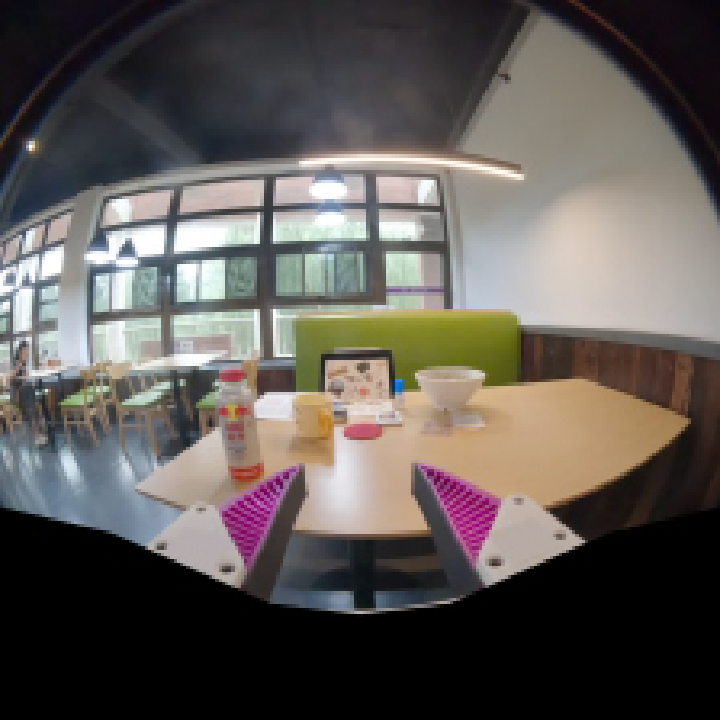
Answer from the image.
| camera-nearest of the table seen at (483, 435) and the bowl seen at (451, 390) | The table. |
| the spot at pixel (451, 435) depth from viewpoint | 0.56 metres. |
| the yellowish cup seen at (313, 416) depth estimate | 0.57 metres. |
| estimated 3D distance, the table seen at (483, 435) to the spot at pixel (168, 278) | 3.71 metres. |
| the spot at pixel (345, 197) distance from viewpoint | 3.12 metres. |
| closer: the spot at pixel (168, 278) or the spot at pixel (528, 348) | The spot at pixel (528, 348). |
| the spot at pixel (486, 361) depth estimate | 1.49 metres. |
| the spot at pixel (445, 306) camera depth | 3.44 metres. |
